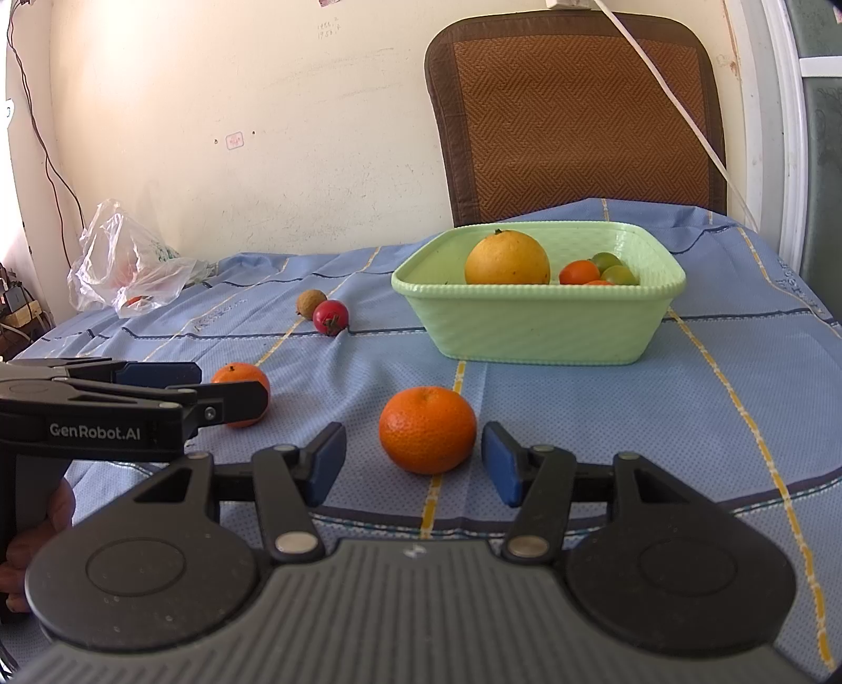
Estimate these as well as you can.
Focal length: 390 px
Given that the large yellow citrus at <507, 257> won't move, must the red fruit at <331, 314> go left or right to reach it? right
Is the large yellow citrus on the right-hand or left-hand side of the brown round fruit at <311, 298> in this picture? right
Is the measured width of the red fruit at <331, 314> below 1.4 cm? Nope.
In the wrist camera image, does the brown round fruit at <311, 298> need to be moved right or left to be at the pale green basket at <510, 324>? right
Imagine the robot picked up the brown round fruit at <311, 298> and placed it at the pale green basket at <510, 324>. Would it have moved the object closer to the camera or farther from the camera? closer
